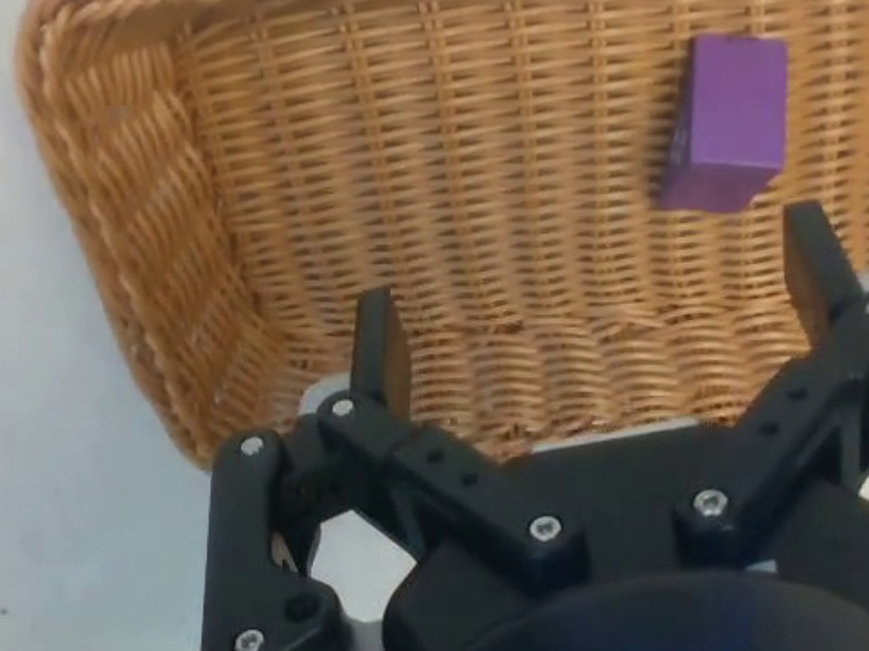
From the image, estimate how long the purple triangular block really is.
Answer: At full length, the purple triangular block measures close to 59 mm.
The wicker basket or the purple triangular block, which one's closer?
Answer: Comparing how far the purple triangular block and the wicker basket are from the camera, the nearer is the purple triangular block.
How much jaw opening does the purple triangular block require?
Answer: To fit around the purple triangular block, the fingers should spread 33 mm.
